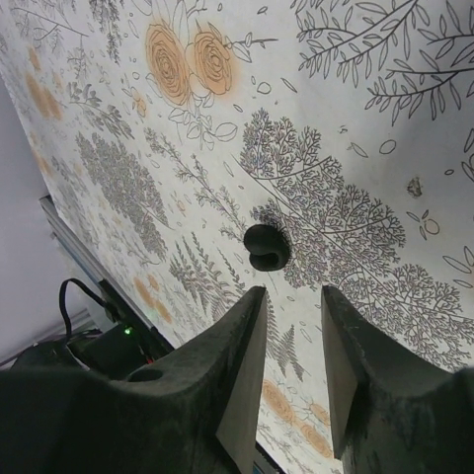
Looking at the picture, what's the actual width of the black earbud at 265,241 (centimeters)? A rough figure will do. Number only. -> 2
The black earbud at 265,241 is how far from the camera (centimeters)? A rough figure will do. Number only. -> 20
